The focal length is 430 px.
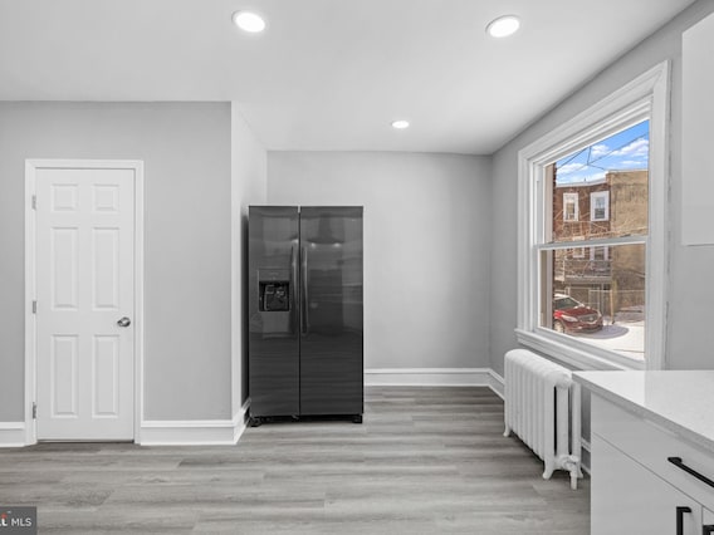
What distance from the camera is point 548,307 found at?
3.47 meters

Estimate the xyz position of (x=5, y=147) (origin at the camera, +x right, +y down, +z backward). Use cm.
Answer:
(-249, -85, -300)

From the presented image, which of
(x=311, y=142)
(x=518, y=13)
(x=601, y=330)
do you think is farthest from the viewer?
(x=311, y=142)

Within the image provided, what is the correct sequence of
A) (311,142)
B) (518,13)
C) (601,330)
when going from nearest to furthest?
1. (518,13)
2. (601,330)
3. (311,142)

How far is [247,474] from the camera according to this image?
2631 millimetres

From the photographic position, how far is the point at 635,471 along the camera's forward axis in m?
1.26

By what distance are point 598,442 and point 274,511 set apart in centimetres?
162

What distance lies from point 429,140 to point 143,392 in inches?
124

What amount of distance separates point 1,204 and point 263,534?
286cm

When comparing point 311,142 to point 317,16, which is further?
point 311,142

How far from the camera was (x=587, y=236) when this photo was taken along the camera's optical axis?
291 centimetres

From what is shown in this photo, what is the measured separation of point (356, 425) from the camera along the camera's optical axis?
3.45 m

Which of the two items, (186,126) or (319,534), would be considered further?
(186,126)

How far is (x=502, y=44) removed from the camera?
2228mm

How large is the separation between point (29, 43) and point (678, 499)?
3.31 meters

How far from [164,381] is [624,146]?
3357 mm

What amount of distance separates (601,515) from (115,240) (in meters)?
3.18

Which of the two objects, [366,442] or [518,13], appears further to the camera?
[366,442]

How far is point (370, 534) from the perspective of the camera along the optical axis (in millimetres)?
2044

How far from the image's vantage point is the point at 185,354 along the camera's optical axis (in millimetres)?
3058

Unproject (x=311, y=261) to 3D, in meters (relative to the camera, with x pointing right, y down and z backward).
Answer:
(-0.37, -0.05, -3.46)

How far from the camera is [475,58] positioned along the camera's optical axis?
2377mm

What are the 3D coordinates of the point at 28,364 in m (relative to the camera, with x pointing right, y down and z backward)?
(-2.34, 0.69, -3.01)
